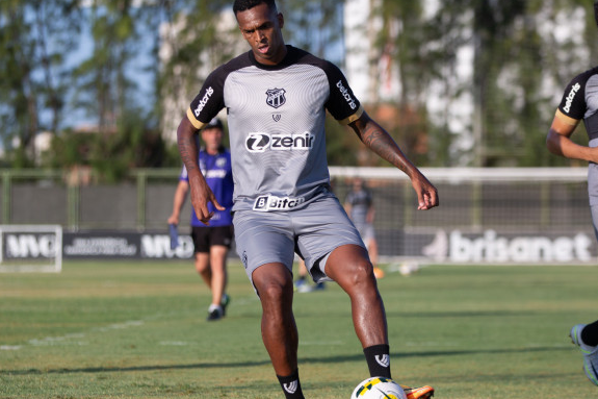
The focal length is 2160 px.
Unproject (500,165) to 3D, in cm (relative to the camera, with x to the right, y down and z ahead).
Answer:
(693, -118, 7425)

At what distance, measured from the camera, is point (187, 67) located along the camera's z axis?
261ft

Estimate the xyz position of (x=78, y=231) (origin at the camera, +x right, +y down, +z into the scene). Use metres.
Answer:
(-6.22, 0.91, 61.10)

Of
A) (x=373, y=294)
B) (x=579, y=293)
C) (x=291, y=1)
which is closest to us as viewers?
(x=373, y=294)

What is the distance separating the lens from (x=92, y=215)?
6776 centimetres

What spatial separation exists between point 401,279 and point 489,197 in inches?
814

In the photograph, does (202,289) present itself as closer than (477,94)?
Yes

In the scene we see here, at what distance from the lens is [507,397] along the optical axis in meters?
14.5

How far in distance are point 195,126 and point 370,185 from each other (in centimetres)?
5530

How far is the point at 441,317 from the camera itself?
2790 cm

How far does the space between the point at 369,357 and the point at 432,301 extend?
22489mm

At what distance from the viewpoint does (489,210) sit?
65693 millimetres

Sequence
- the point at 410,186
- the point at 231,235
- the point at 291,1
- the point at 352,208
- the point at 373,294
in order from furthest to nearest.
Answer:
the point at 291,1, the point at 410,186, the point at 352,208, the point at 231,235, the point at 373,294

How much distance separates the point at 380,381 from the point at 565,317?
1771 cm

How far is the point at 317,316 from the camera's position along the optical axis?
2796 cm

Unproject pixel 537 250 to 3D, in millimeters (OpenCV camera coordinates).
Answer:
(6602, 1413, 59932)

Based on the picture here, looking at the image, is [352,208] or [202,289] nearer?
[202,289]

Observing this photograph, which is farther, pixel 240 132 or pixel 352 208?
pixel 352 208

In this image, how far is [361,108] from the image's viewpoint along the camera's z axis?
12350 mm

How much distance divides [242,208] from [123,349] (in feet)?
26.1

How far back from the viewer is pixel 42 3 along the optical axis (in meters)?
79.7

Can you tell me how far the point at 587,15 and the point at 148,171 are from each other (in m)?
16.3

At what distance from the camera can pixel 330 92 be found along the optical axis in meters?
12.1
